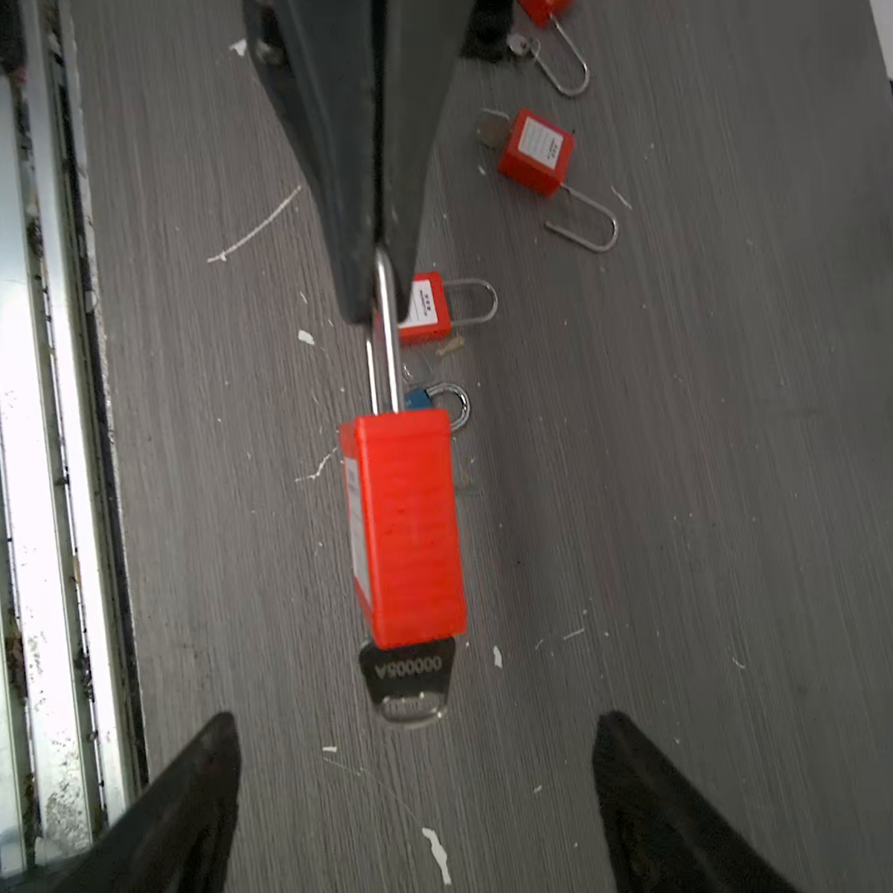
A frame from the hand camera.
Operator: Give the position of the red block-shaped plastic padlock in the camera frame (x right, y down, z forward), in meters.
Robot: (-0.003, 0.016, 0.103)
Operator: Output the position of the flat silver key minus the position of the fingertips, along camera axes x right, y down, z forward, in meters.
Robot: (-0.002, -0.002, 0.016)
